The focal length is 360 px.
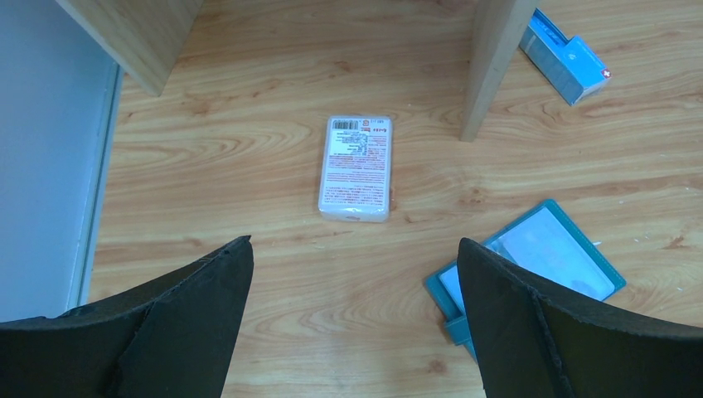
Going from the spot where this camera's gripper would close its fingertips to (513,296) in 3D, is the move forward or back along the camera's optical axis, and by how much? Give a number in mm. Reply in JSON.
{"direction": "back", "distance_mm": 53}

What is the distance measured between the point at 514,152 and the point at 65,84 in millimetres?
535

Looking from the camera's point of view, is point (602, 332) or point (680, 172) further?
point (680, 172)

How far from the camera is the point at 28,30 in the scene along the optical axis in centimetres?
39.1

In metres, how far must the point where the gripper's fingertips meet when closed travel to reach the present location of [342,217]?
0.212

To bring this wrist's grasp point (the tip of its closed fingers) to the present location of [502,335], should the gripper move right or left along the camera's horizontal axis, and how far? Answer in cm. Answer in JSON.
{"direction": "right", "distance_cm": 4.3}

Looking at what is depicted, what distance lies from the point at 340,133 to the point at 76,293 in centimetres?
35.6

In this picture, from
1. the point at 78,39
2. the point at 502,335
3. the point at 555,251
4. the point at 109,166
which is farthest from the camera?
the point at 78,39

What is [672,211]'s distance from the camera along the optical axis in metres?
0.354

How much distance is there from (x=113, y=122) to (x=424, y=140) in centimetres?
41.4

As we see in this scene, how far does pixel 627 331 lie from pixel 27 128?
521 millimetres

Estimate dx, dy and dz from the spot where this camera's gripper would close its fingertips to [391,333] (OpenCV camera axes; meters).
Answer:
(0.033, 0.105, 0.185)

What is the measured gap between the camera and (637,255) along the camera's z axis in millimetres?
342

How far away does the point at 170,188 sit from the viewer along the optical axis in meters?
0.402

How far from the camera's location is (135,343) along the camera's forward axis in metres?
0.070

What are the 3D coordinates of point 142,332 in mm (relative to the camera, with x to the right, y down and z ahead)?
(-44, 26, 72)

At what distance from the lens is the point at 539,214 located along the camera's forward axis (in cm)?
35.2

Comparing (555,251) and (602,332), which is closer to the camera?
(602,332)

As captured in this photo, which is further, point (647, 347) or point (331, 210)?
point (331, 210)

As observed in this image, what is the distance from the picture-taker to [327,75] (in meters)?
0.439

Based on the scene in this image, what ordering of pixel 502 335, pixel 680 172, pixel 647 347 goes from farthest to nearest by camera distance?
pixel 680 172
pixel 502 335
pixel 647 347

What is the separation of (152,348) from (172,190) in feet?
1.208

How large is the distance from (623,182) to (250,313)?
402 mm

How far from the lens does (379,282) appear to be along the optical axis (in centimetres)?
35.2

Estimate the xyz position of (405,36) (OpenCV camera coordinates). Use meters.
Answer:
(0.060, -0.211, 0.451)

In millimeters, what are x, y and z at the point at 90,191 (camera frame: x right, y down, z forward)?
(-335, -13, 445)

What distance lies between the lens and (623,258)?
342 mm
